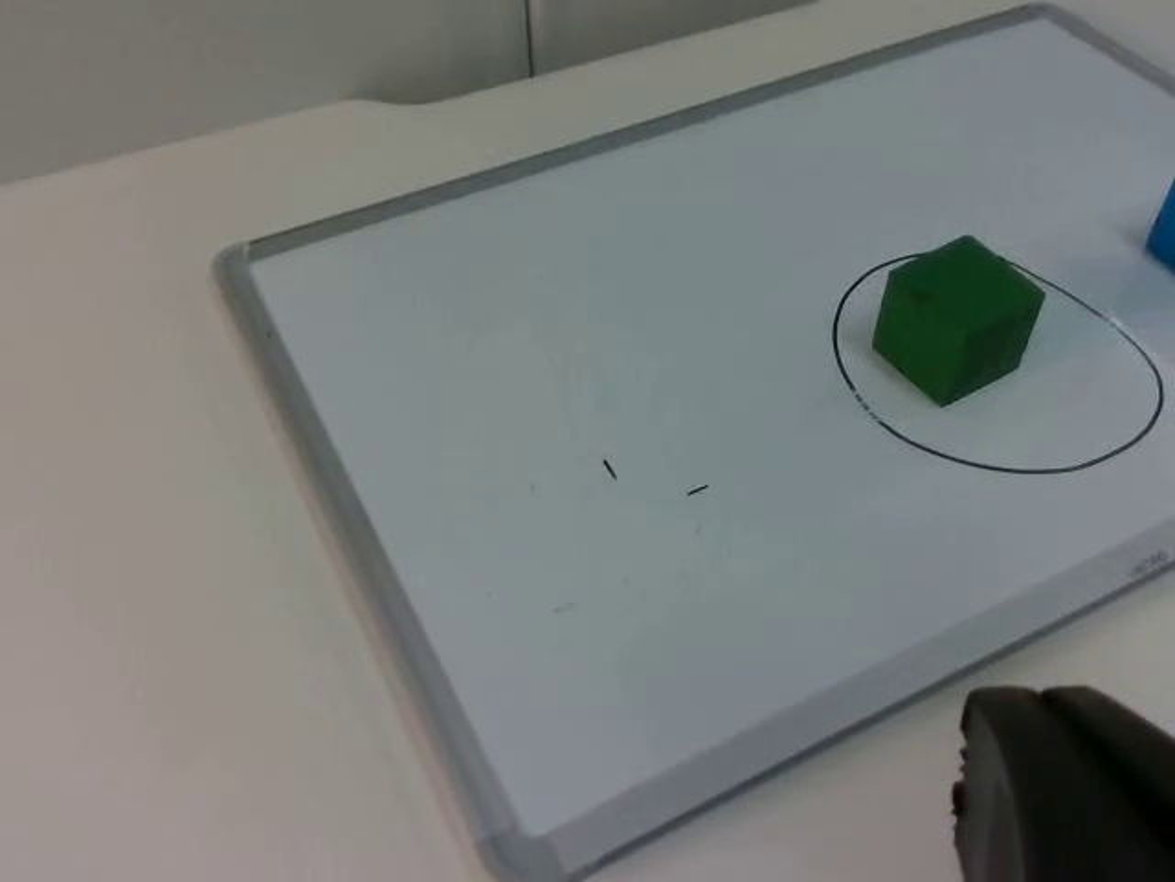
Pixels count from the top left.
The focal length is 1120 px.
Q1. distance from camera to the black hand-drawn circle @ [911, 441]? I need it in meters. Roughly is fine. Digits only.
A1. 0.51

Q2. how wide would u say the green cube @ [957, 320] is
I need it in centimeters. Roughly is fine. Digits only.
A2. 8

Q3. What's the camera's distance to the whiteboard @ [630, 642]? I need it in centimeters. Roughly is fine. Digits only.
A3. 45

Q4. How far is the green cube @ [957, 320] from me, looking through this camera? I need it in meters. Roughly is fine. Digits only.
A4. 0.49

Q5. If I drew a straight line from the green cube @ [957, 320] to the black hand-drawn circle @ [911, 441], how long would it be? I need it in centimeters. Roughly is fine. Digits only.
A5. 6

